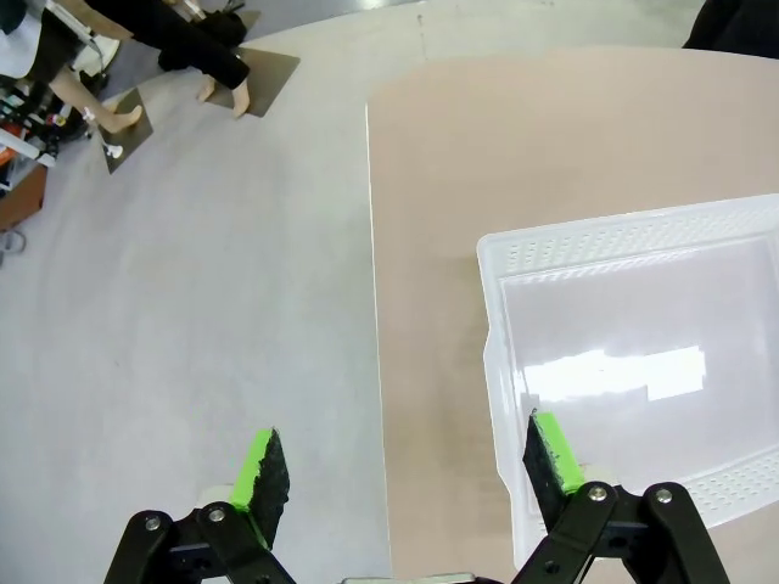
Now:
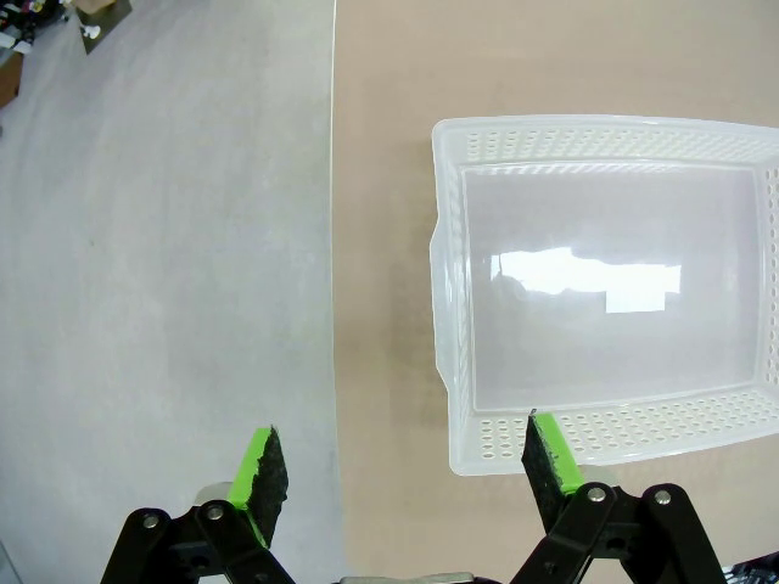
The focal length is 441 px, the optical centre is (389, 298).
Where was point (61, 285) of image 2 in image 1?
[85, 400]
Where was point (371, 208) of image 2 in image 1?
[417, 325]
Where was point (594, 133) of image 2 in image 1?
[622, 232]
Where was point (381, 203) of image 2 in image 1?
[426, 320]
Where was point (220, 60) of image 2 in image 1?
[242, 184]
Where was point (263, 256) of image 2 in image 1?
[291, 379]
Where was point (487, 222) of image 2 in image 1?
[528, 329]
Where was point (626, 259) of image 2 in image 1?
[661, 348]
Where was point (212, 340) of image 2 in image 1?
[241, 462]
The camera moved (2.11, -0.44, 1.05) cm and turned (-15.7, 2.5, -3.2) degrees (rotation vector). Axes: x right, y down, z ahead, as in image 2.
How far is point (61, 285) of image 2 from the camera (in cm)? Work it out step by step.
Match in image 1: (85, 400)
Lens distortion: too large to triangulate
Depth by eye ≈ 139.1 cm
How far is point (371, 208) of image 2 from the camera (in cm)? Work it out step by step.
Match in image 1: (417, 325)
Lens distortion: small
With the camera's turn undone = (417, 325) rotated by (15.7, -2.5, 3.2) degrees = (400, 204)
Disparity in x = 400 − 371 = 29 px
Pixels from centre = 400 − 389 = 11 px
Depth = (focal length × move right − pixels from centre × move ahead) / disparity = (441 × 2.11 − 11 × 1.05) / 29 = (930.51 − 11.55) / 29 = 918.96 / 29 = 31.7 cm
